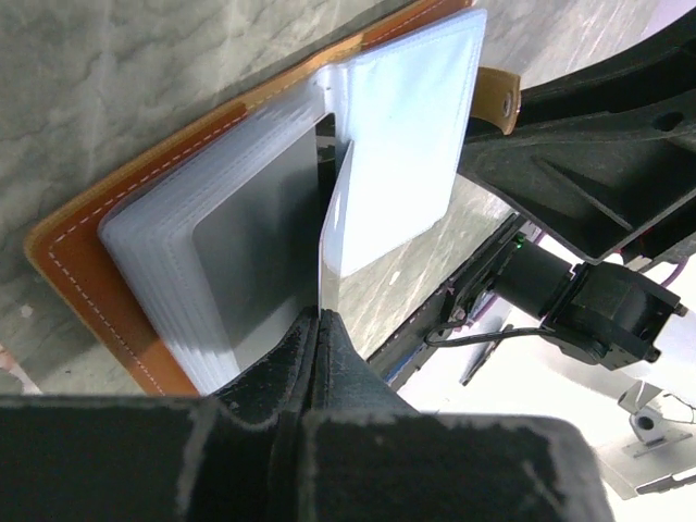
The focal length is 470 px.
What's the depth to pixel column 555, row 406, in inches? Approx. 47.3 inches
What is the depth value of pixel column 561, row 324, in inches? Approx. 16.4 inches
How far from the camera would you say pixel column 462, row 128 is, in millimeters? Approx. 183 millimeters
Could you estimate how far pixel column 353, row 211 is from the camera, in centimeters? Approx. 17.2 centimeters
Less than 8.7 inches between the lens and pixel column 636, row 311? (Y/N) N
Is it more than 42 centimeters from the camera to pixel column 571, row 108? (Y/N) N
